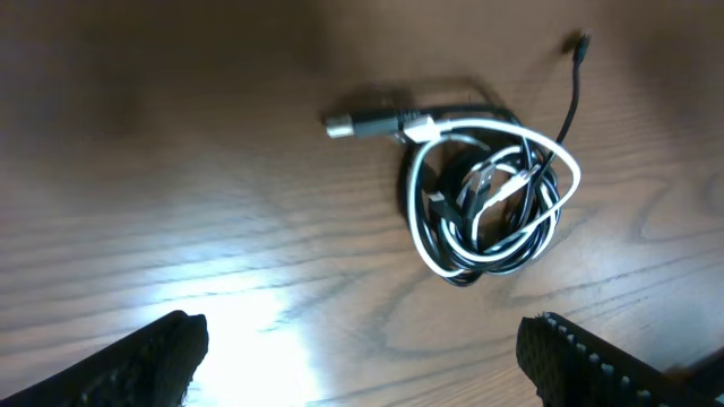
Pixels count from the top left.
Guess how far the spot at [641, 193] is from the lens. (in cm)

29 cm.

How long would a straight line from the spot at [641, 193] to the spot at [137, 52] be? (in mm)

346 mm.

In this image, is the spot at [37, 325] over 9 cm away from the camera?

Yes.

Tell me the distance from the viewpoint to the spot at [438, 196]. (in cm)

19 cm.

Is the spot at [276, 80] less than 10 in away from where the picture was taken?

Yes.

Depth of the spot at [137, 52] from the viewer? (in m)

0.14 m.

